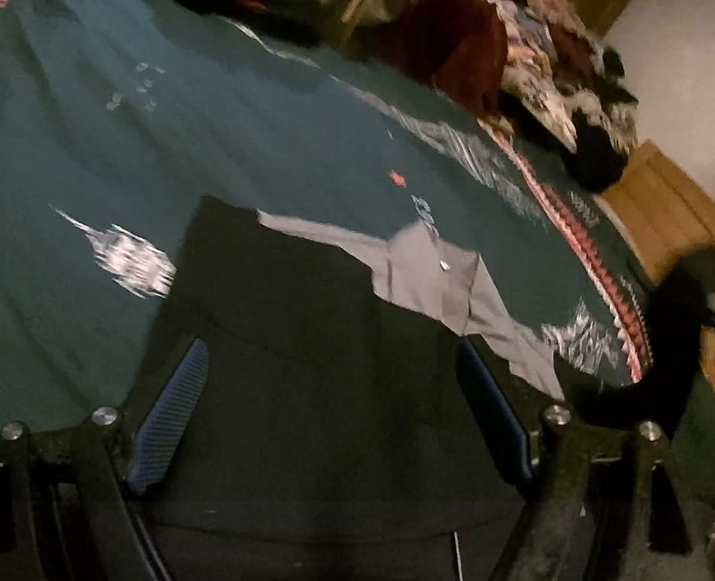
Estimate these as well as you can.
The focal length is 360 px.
[INFO] estimated 3D distance, the spot at pixel [590, 30] to the bedspread @ [40, 158]: 2215 millimetres
[INFO] estimated 3D distance, the shirt @ [310, 346] to the spot at pixel [100, 202]: 187 millimetres
[INFO] estimated 3D distance, the spot at pixel [201, 368] to the spot at pixel [536, 48]: 1765 millimetres
[INFO] estimated 3D distance, the spot at pixel [413, 49] to the spot at pixel [300, 413]: 1334 millimetres
[INFO] nearer of the spot at pixel [536, 48] and the shirt @ [310, 346]: the shirt @ [310, 346]
[INFO] z offset the bedspread @ [40, 158] from the spot at pixel [208, 499]: 35 millimetres
